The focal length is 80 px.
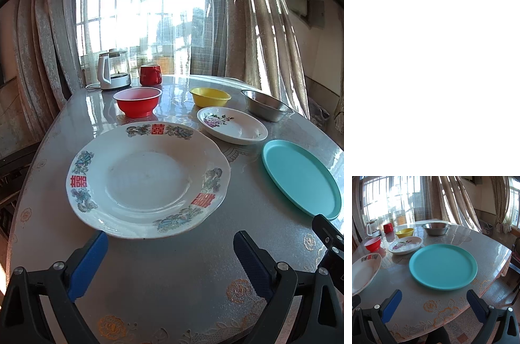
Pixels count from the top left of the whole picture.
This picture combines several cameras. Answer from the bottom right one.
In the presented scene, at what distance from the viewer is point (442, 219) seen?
3.690ft

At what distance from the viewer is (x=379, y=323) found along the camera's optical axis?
3.5 centimetres

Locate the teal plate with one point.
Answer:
(443, 266)

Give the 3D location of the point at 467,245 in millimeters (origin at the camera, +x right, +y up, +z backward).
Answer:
(147, 70, -342)

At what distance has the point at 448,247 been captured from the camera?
304mm

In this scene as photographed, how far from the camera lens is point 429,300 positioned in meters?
0.148

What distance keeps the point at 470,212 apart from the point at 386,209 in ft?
4.525

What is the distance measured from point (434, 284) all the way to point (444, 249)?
162 millimetres

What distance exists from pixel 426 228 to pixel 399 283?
30.8 cm

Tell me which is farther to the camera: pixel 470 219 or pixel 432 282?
pixel 470 219

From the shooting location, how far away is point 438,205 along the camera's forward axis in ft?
3.217

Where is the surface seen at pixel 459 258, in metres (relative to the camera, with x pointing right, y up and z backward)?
(0.078, 0.007, -0.256)

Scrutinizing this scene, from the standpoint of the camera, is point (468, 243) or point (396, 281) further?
point (468, 243)

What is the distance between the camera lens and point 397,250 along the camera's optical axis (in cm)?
30.2

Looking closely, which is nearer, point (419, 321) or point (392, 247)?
point (419, 321)

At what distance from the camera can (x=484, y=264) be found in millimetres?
235

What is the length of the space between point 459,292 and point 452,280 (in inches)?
1.38

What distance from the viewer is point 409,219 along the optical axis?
1036 millimetres
